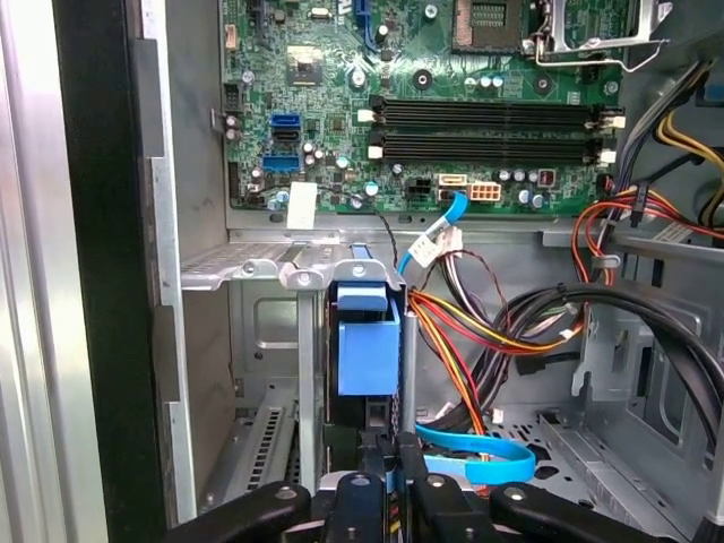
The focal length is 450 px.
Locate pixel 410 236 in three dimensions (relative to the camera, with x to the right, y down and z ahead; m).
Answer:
(0.032, -0.027, 0.295)

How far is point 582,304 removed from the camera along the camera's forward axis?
269 millimetres

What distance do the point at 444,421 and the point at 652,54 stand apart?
0.24 metres

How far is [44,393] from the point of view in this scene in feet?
1.04

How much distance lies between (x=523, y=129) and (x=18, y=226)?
33.4 cm

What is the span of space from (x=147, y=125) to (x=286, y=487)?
10.6 centimetres

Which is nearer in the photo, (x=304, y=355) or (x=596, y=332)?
(x=304, y=355)

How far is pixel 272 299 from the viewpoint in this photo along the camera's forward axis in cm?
30.6

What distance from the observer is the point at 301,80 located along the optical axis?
268mm

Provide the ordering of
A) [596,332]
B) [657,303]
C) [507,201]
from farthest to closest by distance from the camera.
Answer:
[507,201] → [596,332] → [657,303]

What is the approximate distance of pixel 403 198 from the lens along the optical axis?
283 mm

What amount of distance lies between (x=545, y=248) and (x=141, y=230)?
0.26 metres

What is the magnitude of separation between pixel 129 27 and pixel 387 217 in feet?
0.63

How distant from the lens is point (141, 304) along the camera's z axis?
13.2cm

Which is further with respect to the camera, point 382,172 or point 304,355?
point 382,172

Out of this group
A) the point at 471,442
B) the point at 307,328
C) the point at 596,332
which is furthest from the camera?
the point at 596,332

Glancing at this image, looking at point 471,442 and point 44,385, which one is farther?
point 44,385

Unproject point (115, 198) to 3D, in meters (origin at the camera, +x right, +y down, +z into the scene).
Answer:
(-0.070, -0.022, 0.126)

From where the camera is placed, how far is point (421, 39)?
0.27 meters

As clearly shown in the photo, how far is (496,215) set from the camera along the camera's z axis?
29.1 centimetres

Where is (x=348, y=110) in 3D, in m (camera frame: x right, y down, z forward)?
(-0.008, -0.102, 0.273)

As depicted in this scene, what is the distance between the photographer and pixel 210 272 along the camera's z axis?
0.515 ft

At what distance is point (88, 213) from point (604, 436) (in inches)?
12.56
